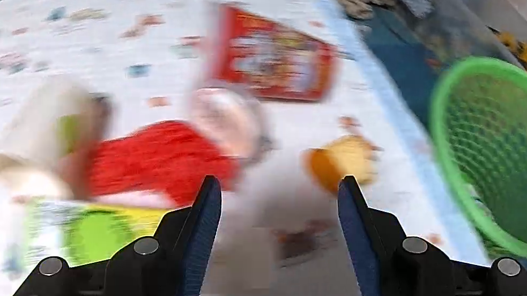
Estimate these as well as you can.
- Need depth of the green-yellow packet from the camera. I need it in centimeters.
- 15.6 cm.
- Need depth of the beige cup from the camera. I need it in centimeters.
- 16.8 cm.
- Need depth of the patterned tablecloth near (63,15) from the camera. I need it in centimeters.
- 32.8 cm.
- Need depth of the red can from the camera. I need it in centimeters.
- 25.9 cm.
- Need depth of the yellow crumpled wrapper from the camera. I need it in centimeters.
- 25.4 cm.
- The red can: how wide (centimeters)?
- 6.4 cm.
